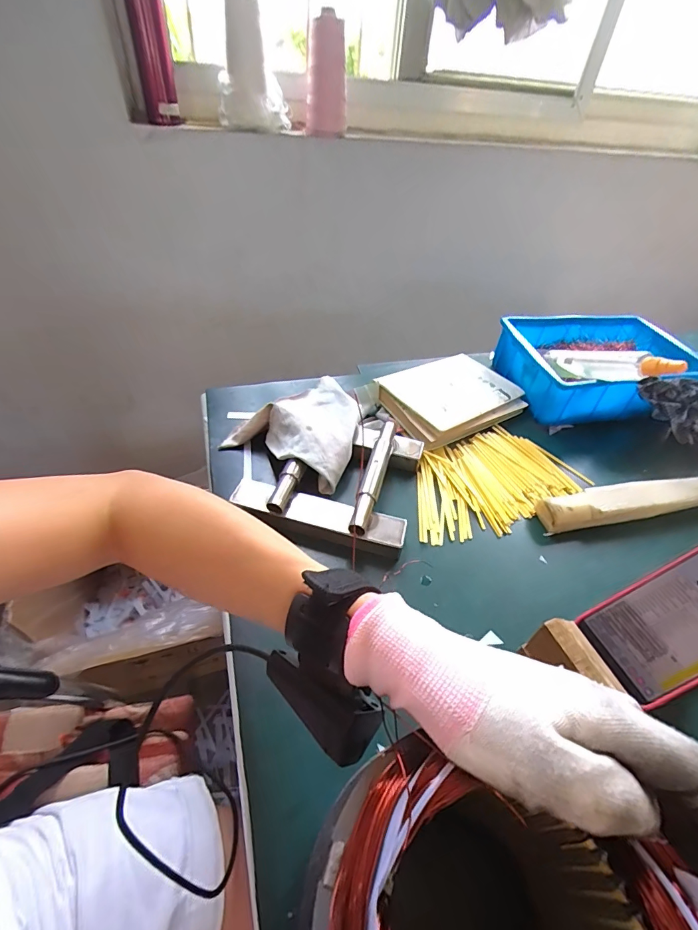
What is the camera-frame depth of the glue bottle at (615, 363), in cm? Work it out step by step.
Opposite edges: (547, 365), (687, 365)
Actual size across the line of sight ~ 19.9 cm
Size in the image = 687 - 547 = 140 px
Focal length ~ 410 px
Distance from the camera = focal length * actual size / size in the image = 410 * 19.9 / 140 = 58.3 cm
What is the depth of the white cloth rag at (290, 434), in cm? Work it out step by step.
Opposite edges: (222, 442), (334, 492)
Actual size across the line of sight ~ 16.4 cm
Size in the image = sqrt((334 - 222)**2 + (492 - 442)**2) = 123 px
Distance from the camera = focal length * actual size / size in the image = 410 * 16.4 / 123 = 54.7 cm
